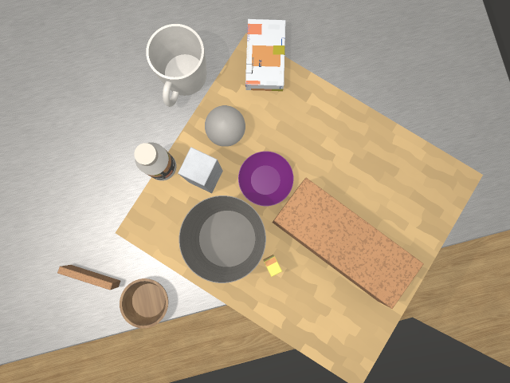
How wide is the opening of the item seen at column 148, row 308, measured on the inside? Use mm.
65
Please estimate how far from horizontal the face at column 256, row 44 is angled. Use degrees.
0
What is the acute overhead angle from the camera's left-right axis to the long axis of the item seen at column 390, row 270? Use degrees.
37
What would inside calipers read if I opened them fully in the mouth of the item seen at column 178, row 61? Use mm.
77
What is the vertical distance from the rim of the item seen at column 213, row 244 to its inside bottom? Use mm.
97
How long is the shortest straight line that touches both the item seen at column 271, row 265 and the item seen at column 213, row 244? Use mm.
10
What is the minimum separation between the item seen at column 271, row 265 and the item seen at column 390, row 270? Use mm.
39
